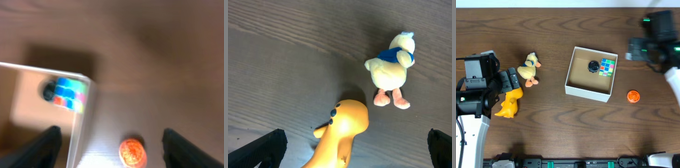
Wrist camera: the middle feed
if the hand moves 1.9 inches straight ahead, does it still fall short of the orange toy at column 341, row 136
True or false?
True.
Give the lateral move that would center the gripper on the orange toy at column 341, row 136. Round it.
1 inch left.
